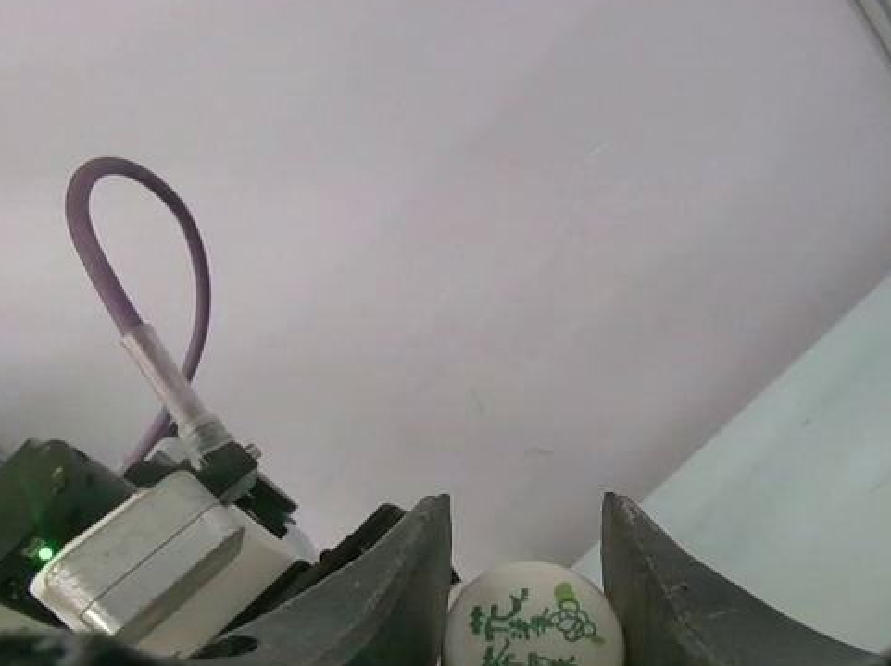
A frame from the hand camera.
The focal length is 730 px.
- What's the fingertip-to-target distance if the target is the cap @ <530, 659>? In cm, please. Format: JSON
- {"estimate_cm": 4.6}
